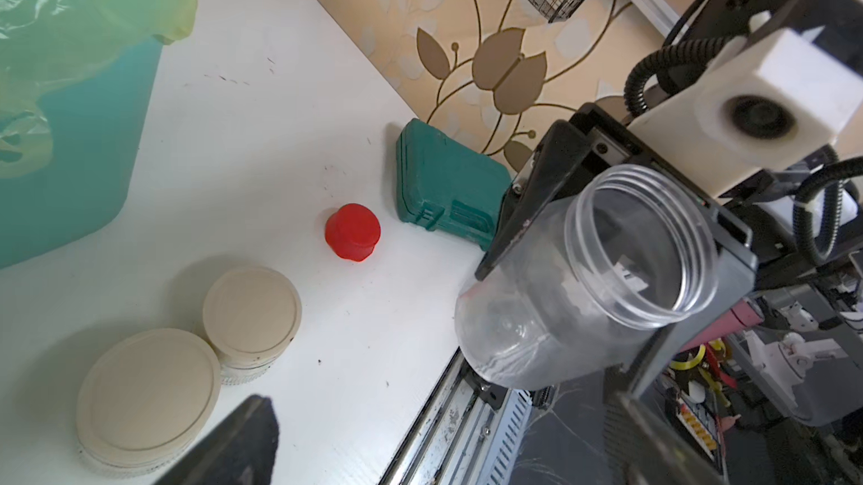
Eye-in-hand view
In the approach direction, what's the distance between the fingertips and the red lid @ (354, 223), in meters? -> Approx. 0.360 m.
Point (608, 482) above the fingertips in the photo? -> No.
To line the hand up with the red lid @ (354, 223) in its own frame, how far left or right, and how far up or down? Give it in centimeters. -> You'd move 11.2 cm left and 15.7 cm down.
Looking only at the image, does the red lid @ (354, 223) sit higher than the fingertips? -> Yes.
